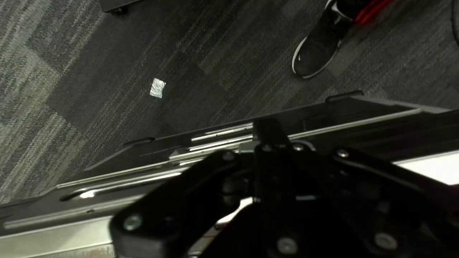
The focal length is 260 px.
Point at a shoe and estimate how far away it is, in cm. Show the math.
Location: (317, 47)
Edge pixels: (310, 33), (336, 50)
Apparent size = √((336 - 310)² + (50 - 33)²) = 31 px
Physical size ≈ 10.3 cm
Depth = focal length × physical size / apparent size = 260 × 10.3 / 31 = 86.4 cm
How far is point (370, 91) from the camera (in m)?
0.90
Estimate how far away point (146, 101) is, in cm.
98.0
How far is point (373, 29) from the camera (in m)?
0.86
